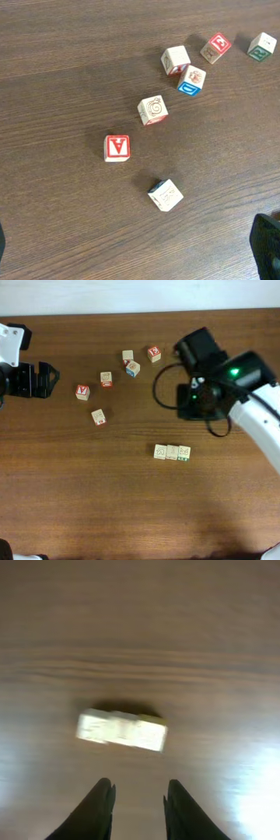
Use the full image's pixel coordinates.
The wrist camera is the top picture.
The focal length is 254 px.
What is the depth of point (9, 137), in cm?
33.5
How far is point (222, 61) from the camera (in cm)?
43.4
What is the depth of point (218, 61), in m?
0.433
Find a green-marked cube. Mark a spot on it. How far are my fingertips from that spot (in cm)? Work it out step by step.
Where the fingertips would meet: at (126, 229), depth ≈ 9.5 cm
Green-marked cube: at (261, 44), depth ≈ 42.1 cm
Ahead = object depth - fingertip depth = 42.1 - 9.5 = 32.6 cm
Right of the fingertips ≈ 22.4 cm
Down from the fingertips ≈ -19.5 cm
Total distance = sqrt(ahead^2 + right^2 + down^2) = sqrt(32.6^2 + 22.4^2 + (-19.5)^2) = 44.1 cm
